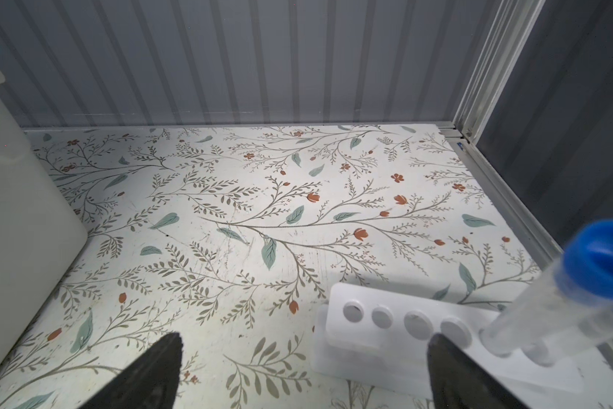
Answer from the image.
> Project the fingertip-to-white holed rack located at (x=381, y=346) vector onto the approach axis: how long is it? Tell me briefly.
That'd be 1.4 inches.
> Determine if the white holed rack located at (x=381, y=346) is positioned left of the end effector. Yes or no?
No.
